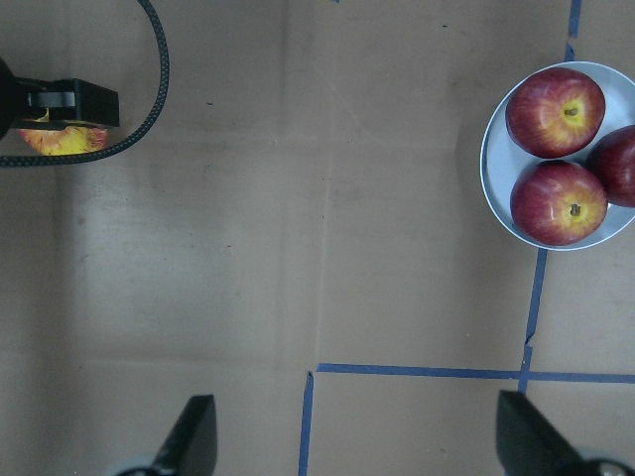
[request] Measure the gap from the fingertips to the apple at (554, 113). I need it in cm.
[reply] 33.8
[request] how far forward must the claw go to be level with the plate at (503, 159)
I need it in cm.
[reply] 31.0
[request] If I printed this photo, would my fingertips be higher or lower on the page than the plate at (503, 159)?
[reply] Lower
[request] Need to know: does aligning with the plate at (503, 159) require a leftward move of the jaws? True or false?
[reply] False
